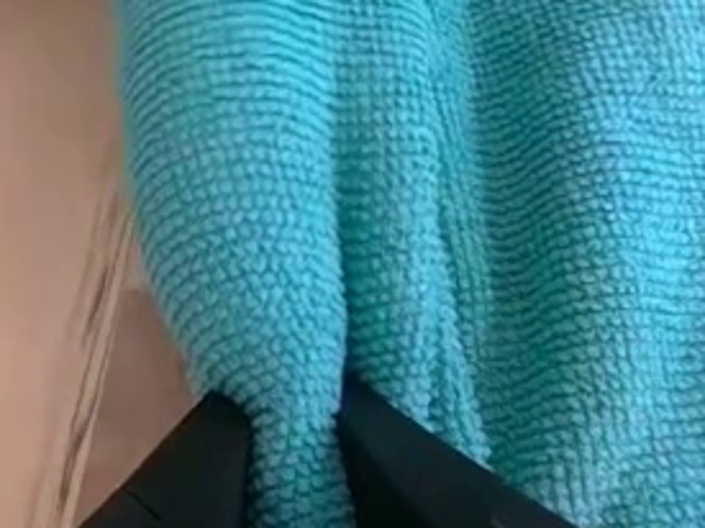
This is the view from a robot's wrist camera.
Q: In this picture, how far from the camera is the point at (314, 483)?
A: 9.1 centimetres, roughly.
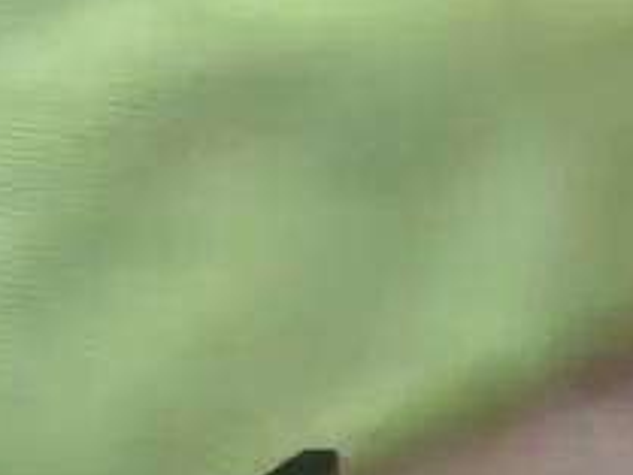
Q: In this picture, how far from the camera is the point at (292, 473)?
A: 9.6 centimetres, roughly.
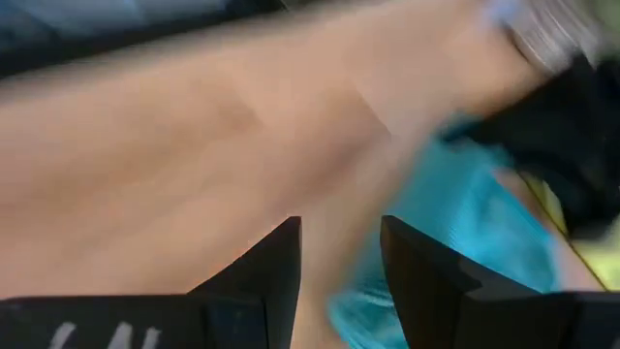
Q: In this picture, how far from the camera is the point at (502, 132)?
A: 22.4 centimetres, roughly.
